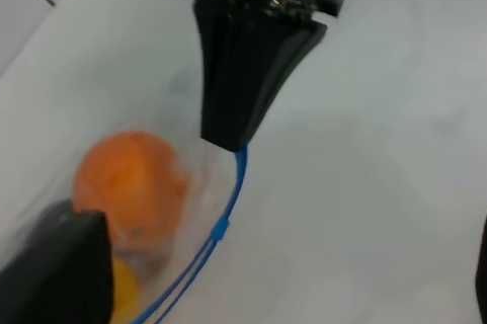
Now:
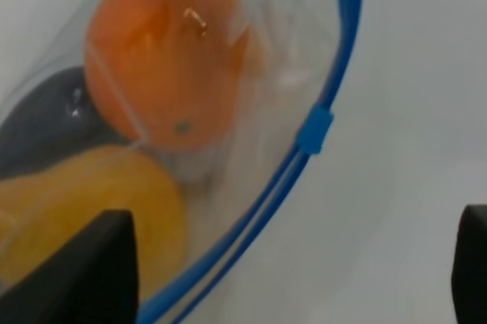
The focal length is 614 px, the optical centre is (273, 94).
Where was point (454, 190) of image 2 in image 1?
[330, 297]
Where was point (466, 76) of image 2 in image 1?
[343, 228]
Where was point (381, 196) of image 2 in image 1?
[289, 300]
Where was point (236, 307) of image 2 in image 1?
out of view
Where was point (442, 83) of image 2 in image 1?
[330, 232]
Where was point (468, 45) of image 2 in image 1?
[345, 209]
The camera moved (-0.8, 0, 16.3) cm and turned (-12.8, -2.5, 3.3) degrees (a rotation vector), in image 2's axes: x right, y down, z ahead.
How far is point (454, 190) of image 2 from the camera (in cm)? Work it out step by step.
In image 1: (330, 297)
Lens distortion: small
Corrected for the turn = (330, 297) rotated by (12.8, 2.5, -3.3) degrees = (361, 150)
Parallax in x = 361 - 454 = -93 px
Pixels from centre = 361 - 273 = 88 px
Depth = (focal length · move right - pixels from centre · move ahead) / parallax = (614 · (-0.8) - 88 · 16.3) / (-93) = (-491.2 - 1434.4) / (-93) = -1925.6 / (-93) = 20.7 cm
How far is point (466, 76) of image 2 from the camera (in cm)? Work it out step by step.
In image 1: (343, 228)
Lens distortion: small
Corrected for the turn = (343, 228) rotated by (12.8, 2.5, -3.3) degrees = (372, 84)
Parallax in x = 372 - 466 = -94 px
Pixels from centre = 372 - 273 = 99 px
Depth = (focal length · move right - pixels from centre · move ahead) / parallax = (614 · (-0.8) - 99 · 16.3) / (-94) = (-491.2 - 1613.7) / (-94) = -2104.9 / (-94) = 22.4 cm
